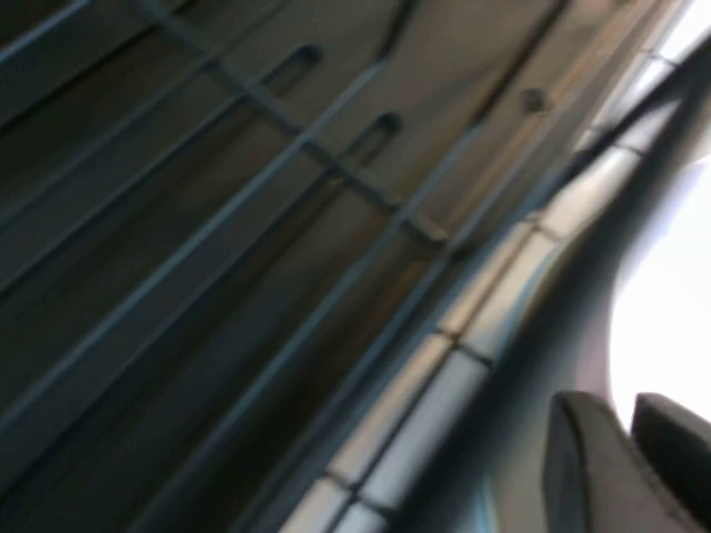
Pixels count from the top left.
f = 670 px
camera-to-point <643, 434> distance: 4 inches
point <420, 401>–the plate at <668, 289> distance: 3 inches
nearest pick (point <420, 401>, point <572, 459>): point <572, 459>
Euclidean distance point <643, 434> to point <673, 338>: 3 inches
point-to-point distance point <649, 337>–point <428, 450>: 3 inches
point <673, 338> minus point <594, 512> depth: 4 inches
closer one (the plate at <668, 289>, point <428, 450>): point <428, 450>
distance camera to point <649, 337>: 7 inches
